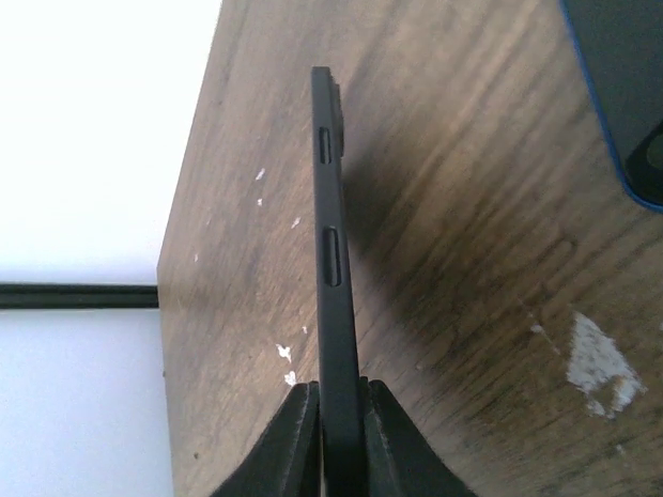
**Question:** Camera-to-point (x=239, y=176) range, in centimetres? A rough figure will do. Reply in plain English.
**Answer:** Roughly 33cm.

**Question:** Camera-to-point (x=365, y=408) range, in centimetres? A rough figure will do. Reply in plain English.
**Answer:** Roughly 8cm.

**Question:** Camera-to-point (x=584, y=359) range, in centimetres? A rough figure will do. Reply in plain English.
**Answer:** Roughly 10cm.

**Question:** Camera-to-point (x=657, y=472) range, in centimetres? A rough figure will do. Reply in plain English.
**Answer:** Roughly 8cm.

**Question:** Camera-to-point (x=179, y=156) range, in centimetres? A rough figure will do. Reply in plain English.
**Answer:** Roughly 53cm.

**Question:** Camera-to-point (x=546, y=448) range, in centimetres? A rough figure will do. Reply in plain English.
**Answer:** Roughly 10cm.

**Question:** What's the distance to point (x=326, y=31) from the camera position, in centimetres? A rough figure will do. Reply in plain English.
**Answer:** Maybe 22cm.

